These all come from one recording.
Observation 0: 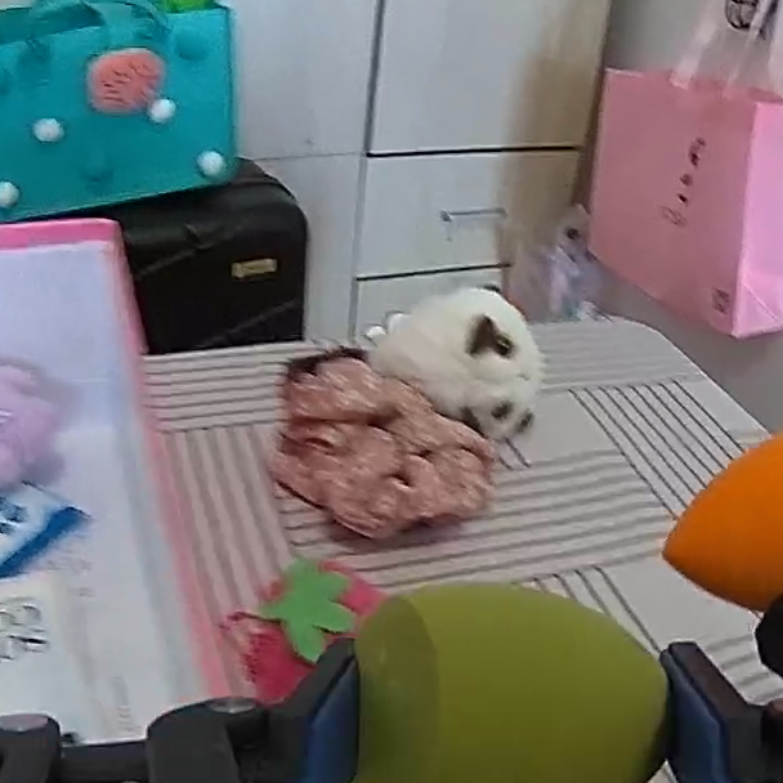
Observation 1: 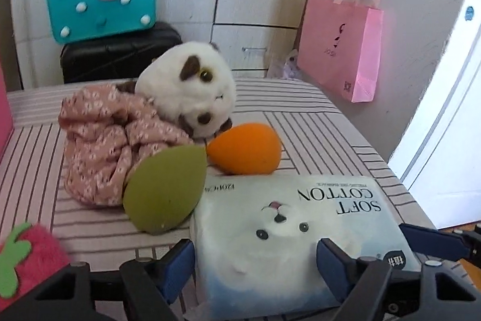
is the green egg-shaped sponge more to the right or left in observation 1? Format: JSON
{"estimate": "left"}
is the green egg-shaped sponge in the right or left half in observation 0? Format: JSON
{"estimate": "right"}
